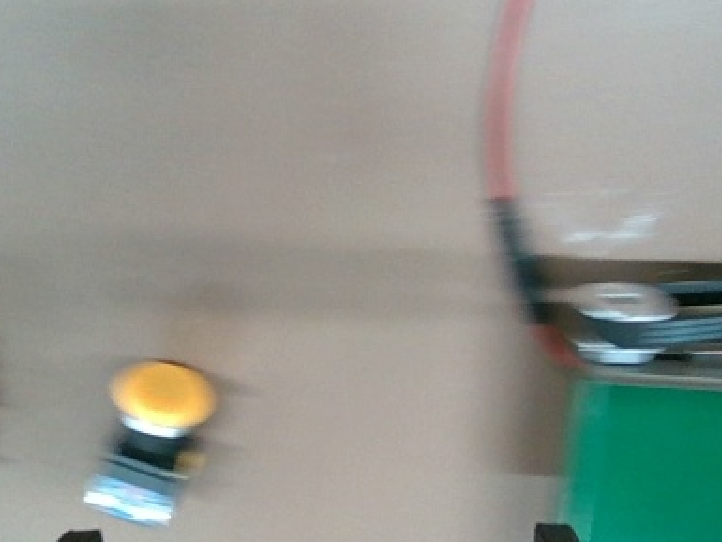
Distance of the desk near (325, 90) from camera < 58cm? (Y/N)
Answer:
Y.
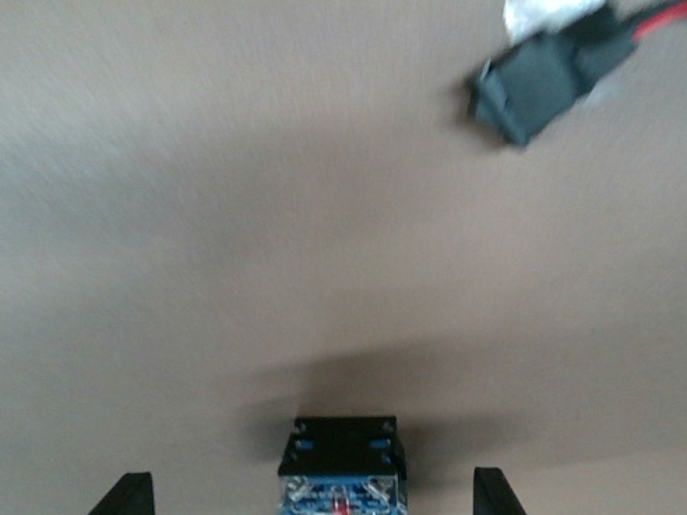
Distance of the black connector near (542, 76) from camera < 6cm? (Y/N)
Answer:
N.
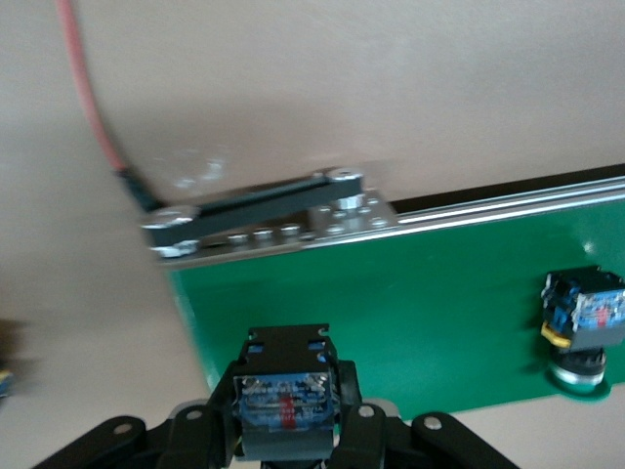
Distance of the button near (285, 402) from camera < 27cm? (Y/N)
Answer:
Y.
